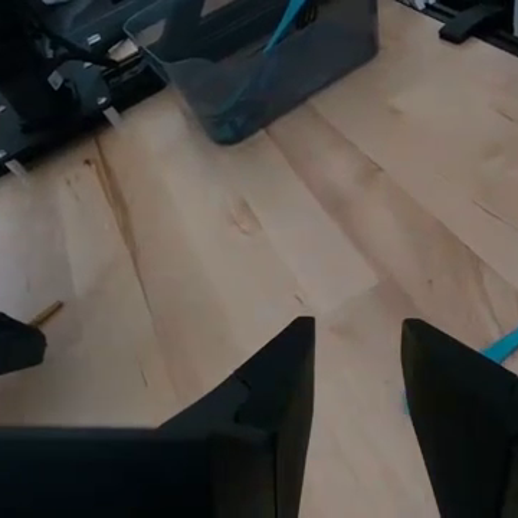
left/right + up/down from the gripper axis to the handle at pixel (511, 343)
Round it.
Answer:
You'd move 8 centimetres to the right and 6 centimetres down.
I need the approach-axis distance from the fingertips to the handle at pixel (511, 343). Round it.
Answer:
Close to 10 centimetres.
